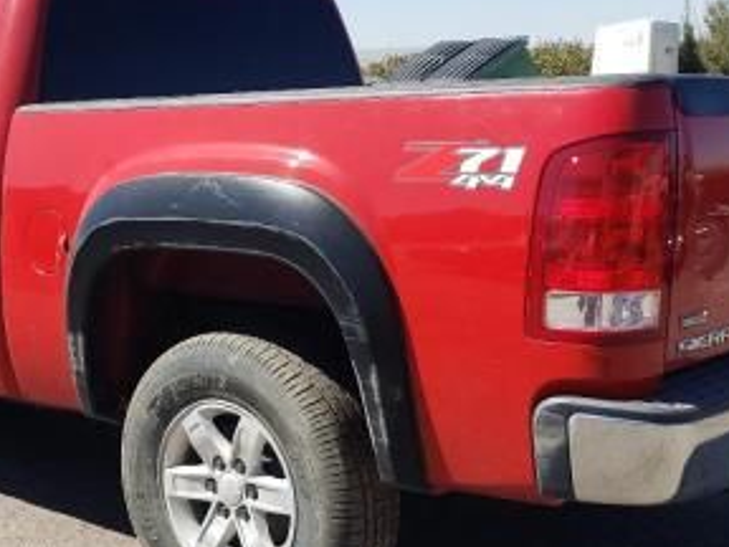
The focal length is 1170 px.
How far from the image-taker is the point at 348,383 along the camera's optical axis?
3.19m

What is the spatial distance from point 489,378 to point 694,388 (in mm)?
446

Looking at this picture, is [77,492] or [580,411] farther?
[77,492]

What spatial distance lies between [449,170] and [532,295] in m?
0.33

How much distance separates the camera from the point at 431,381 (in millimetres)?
2712

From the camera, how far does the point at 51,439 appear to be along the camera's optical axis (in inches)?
194

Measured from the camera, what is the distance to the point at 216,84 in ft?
14.0

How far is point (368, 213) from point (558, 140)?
48 centimetres

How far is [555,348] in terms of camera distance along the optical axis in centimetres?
252

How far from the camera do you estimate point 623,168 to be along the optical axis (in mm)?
2440

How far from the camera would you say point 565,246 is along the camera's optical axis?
2473 mm

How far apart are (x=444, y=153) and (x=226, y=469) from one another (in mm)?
1113

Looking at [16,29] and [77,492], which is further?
[77,492]

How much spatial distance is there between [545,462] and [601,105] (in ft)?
2.50

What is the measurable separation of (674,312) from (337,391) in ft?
2.77

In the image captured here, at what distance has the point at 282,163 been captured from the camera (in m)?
2.84

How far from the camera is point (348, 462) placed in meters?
2.89

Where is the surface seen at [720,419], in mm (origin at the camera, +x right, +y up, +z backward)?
(747, -309, -2569)

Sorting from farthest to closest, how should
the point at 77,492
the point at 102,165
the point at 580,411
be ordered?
1. the point at 77,492
2. the point at 102,165
3. the point at 580,411

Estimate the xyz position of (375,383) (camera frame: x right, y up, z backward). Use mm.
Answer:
(24, -258, -2759)

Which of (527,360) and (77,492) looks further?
(77,492)

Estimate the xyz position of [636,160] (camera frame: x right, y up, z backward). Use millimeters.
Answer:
(545, 227, -2445)

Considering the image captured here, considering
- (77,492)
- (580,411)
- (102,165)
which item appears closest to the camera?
(580,411)
